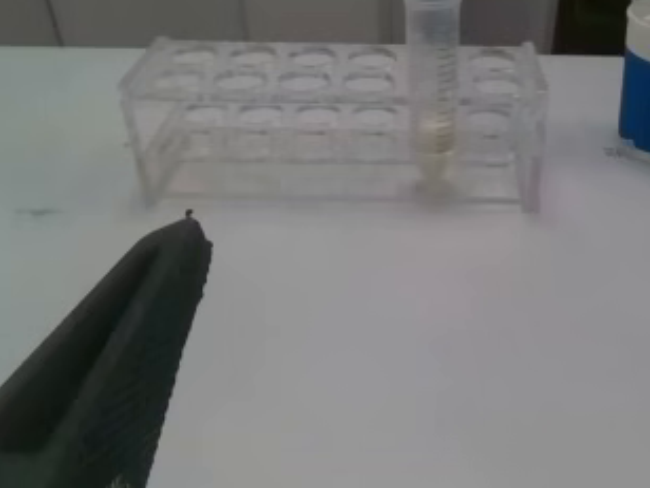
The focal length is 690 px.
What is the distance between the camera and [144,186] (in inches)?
16.98

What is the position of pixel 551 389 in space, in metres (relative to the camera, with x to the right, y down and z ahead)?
(0.101, 0.065, 0.293)

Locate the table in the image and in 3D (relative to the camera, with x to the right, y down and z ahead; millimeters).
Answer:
[437, 419], at (48, 75, 285)

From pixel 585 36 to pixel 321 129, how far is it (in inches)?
93.91

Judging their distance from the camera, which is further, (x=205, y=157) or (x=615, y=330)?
(x=205, y=157)

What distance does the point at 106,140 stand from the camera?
1.655 ft

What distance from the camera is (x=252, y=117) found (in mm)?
410

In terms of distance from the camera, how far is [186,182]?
447 mm

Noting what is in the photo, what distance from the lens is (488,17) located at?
1.231 m

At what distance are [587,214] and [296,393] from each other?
0.211 m

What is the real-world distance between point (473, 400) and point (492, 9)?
1074 mm

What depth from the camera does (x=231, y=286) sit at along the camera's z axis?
36.6 centimetres

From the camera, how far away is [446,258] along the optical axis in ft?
1.220

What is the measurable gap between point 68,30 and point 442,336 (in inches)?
54.69

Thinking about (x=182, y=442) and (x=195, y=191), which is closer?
(x=182, y=442)

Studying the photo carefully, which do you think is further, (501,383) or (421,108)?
(421,108)

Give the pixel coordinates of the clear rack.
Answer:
(332, 121)

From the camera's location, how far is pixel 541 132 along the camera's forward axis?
383mm

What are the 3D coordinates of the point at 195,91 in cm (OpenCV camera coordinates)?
(-7.3, -8.7, 41.1)
